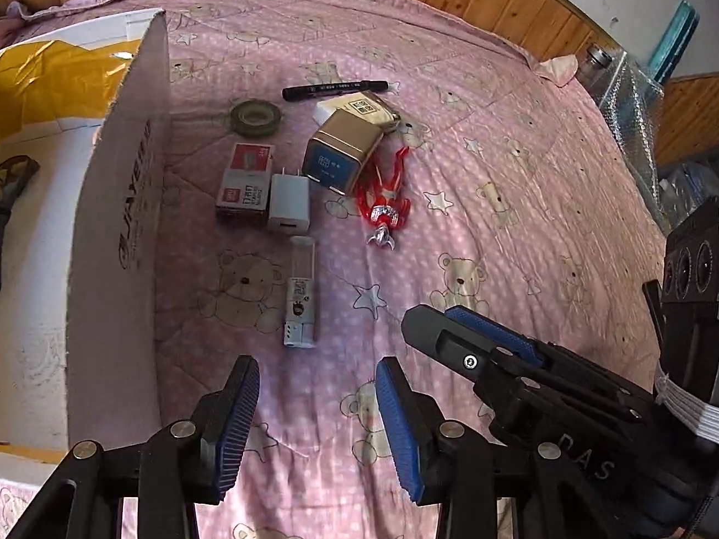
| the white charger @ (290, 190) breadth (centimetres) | 2.9 |
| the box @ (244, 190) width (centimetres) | 3.8 |
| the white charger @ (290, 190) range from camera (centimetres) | 25.1 |
